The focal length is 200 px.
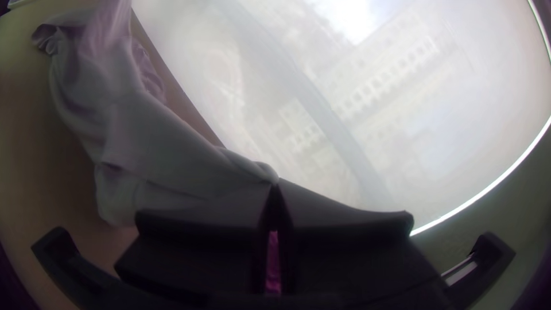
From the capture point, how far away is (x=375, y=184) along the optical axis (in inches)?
23.14

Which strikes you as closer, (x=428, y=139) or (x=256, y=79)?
(x=428, y=139)

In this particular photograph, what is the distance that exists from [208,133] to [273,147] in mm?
282

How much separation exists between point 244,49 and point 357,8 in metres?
0.388

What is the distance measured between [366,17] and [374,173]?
0.483 m

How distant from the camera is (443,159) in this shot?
1.494 ft

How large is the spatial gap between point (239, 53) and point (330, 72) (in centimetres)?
31.7

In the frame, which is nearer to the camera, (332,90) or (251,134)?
(332,90)

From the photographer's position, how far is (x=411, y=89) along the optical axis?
1.503ft

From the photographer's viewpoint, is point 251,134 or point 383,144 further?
point 251,134

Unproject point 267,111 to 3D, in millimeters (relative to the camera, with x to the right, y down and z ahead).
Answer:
(-30, -70, 666)

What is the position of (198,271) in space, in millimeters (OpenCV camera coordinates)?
(-16, 28, 30)

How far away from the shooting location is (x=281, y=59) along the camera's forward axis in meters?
0.590

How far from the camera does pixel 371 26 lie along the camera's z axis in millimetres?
449

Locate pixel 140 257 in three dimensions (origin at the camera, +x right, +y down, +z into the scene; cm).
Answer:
(-3.1, 2.9, 3.0)

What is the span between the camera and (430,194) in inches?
19.72

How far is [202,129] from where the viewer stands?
1.533 feet

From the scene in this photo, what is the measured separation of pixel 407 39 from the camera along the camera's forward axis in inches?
16.40

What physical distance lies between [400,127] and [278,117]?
15.47 inches

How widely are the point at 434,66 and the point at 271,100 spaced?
532 mm

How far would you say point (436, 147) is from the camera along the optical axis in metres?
0.461
